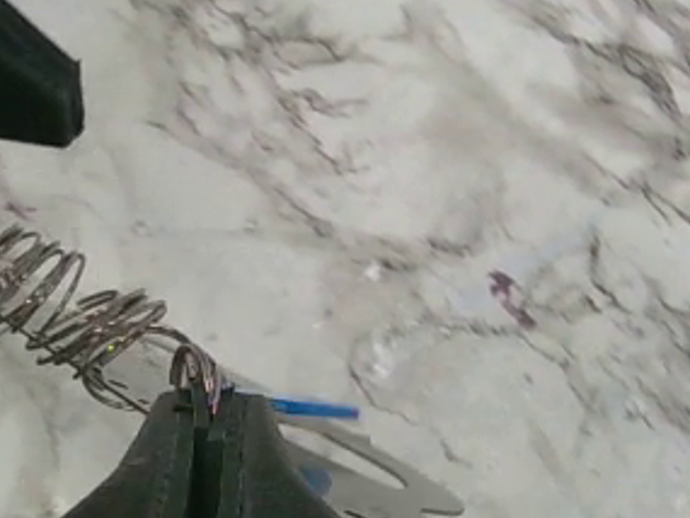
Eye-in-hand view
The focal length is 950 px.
[request] Which would the camera see as farther away: the spot at pixel (407,400) or the spot at pixel (243,122)? Answer in a sentence.
[reply] It's the spot at pixel (243,122).
[request] Is the spot at pixel (507,318) nearer than 50 centimeters to the camera or not?
[reply] Yes
[request] Which is closer to the camera if you compare the spot at pixel (330,39) and the spot at pixel (42,90)? Answer in a sentence.
[reply] It looks like the spot at pixel (42,90) is nearer.
[request] Checking: how far is the spot at pixel (158,284) from my camera right now, in cm? Answer in a sentence.
[reply] That's 36.3 centimeters.
[request] If you measured straight from the spot at pixel (407,400) to the spot at pixel (330,39) with a ruler, what would you get, in cm? Answer in a sentence.
[reply] It comes to 16.3 centimeters.
[request] Checking: how far is the spot at pixel (303,318) from my camera right now, in cm? Tell me briefly.
[reply] Roughly 34.9 centimeters.
[request] So how far is the spot at pixel (507,318) from the spot at pixel (158,284), in cm? Tell me briefly.
[reply] Looks like 13.1 centimeters.
[request] Work out how far the spot at pixel (42,90) is from the spot at pixel (303,318). Use cm. Tell me briefly.
[reply] Roughly 22.5 centimeters.
